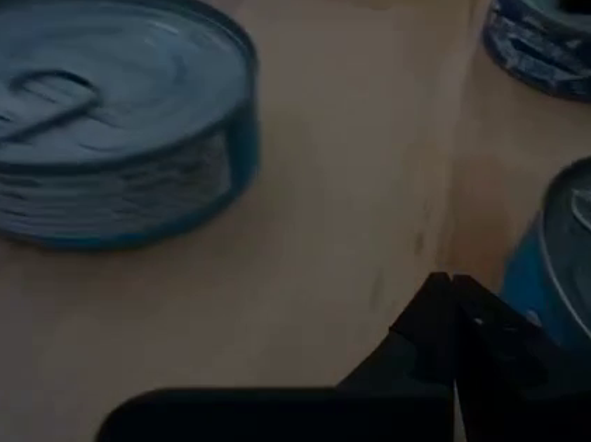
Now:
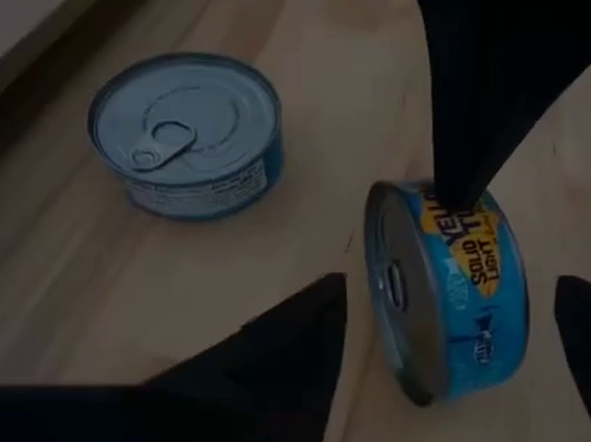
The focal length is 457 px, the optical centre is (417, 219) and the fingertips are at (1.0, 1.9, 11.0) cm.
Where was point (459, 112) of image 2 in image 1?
out of view
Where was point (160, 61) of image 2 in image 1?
out of view
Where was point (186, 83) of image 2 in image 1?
[94, 23]
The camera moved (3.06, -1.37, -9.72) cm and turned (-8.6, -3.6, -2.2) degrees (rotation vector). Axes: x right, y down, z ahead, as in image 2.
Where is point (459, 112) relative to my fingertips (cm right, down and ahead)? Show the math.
In image 1: out of view, so can't triangulate
Depth ≈ 13.3 cm
Right of the camera = (x - centre x) × depth / focal length = (459 - 417) × 13.3 / 457 = 1.2 cm
Down from the camera = (y - centre y) × depth / focal length = (112 - 219) × 13.3 / 457 = -3.1 cm
From the fingertips = (right, down, depth) - fingertips = (1.2, -3.1, 13.3) - (1.0, 1.9, 11.0) = (0.2, -5.0, 2.3) cm
Would closing now pinch that exact spot? no
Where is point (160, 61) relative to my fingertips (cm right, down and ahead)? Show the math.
In image 1: out of view, so can't triangulate
Depth ≈ 23.0 cm
Right of the camera ≈ -13.1 cm
Down from the camera ≈ -8.1 cm
From the fingertips = (right, down, depth) - fingertips = (-13.1, -8.1, 23.0) - (1.0, 1.9, 11.0) = (-14.1, -10.0, 12.0) cm
Would closing now pinch that exact spot? no
